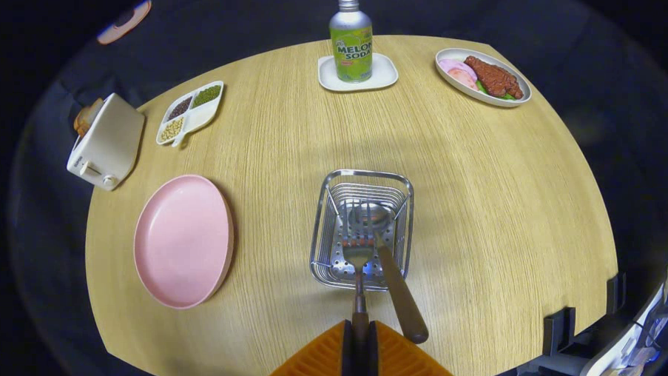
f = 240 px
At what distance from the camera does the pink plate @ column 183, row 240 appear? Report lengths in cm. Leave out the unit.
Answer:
30.6
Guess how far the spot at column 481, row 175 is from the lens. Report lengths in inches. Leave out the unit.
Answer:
11.3
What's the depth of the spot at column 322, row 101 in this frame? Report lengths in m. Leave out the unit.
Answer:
0.387
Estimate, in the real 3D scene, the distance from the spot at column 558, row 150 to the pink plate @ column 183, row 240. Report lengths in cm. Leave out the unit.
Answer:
63.7
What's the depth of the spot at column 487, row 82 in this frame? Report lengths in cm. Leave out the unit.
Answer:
34.1
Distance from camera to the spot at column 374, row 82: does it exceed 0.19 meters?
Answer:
Yes.
